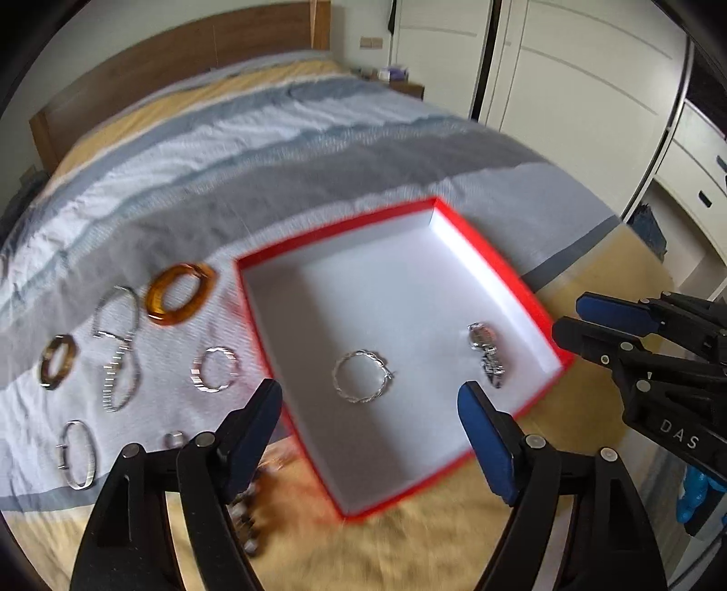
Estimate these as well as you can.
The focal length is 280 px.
Between the spot at [218, 202] and the spot at [590, 334], the nearer to the camera turns out to be the spot at [590, 334].
Of the two, the spot at [324, 505] and the spot at [284, 227], the one nearest the camera is the spot at [324, 505].
The spot at [284, 227] and the spot at [218, 202] are 124 mm apart.
Seen from the camera, the spot at [447, 267] lies at a depth of 265 mm.
From where the picture was taken, the spot at [187, 209] is about 308 mm away.
The spot at [253, 144] sits 431 mm from the camera.
The distance separating the spot at [590, 334] and the spot at [324, 505] is roughly 184 mm.
